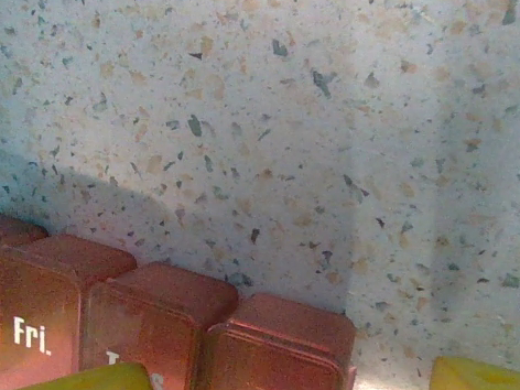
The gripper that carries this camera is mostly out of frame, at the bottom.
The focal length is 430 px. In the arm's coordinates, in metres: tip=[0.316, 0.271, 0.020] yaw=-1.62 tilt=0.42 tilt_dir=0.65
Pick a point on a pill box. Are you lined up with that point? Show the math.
Pill box: at (147, 359)
Going straight down, the gripper lands at: (285, 379)
Gap right in the image: about -0.027 m
Gap up in the image: about 0.006 m
Image right, in the arm's axes = (cos(yaw), sin(yaw)) = (cos(-1.62), sin(-1.62)) = (-0.049, -0.999)
Image up, in the arm's axes = (-sin(yaw), cos(yaw)) = (0.999, -0.049)
Move = gap right * image right + gap up * image up = -0.027 * (-0.049, -0.999) + 0.006 * (0.999, -0.049) = (0.007, 0.027) m
Goal = tip + move = (0.316, 0.271) + (0.007, 0.027) = (0.323, 0.298) m
Distance to move = sqrt(0.007^2 + 0.027^2) = 0.028 m
Lined up (within 0.02 m)? 0.028 >= 0.02, so no
